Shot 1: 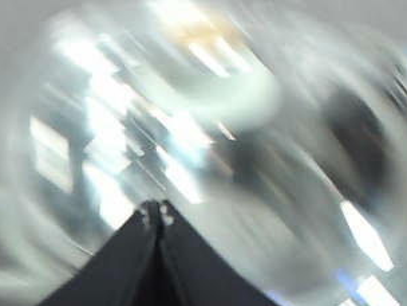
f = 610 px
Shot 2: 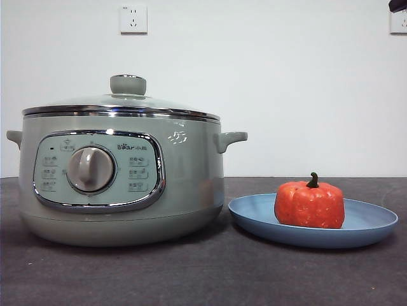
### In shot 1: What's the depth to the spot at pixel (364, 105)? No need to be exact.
The camera is 392 mm from the spot at pixel (364, 105).

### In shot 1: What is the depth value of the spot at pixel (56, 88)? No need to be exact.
That's 382 mm.

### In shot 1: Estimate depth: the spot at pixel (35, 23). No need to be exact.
Roughly 695 mm from the viewpoint.

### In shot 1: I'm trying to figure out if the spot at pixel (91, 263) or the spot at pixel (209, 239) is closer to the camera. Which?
The spot at pixel (91, 263) is the nearer one.

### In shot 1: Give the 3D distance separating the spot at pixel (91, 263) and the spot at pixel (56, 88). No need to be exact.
Looks like 296 mm.

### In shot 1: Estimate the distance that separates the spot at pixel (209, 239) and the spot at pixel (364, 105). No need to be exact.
About 133 mm.

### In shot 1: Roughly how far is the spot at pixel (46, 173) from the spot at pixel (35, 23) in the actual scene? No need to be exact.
Looks like 407 mm.

